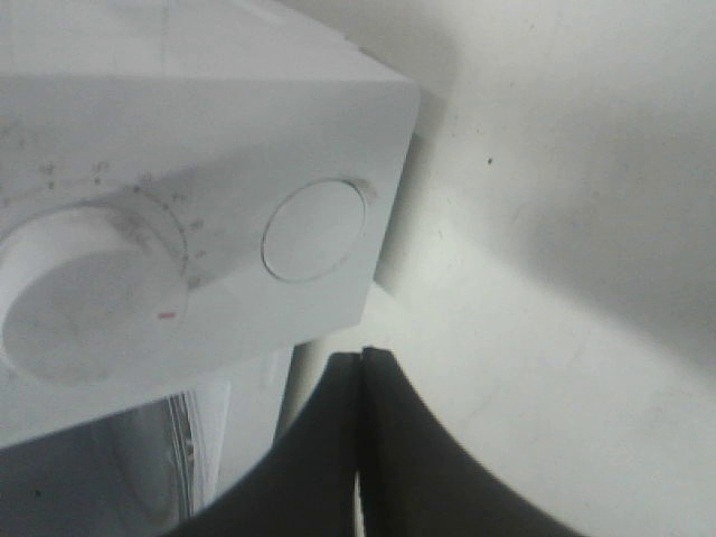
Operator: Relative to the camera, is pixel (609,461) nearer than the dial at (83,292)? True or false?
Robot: False.
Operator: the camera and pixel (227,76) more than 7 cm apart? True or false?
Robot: True.
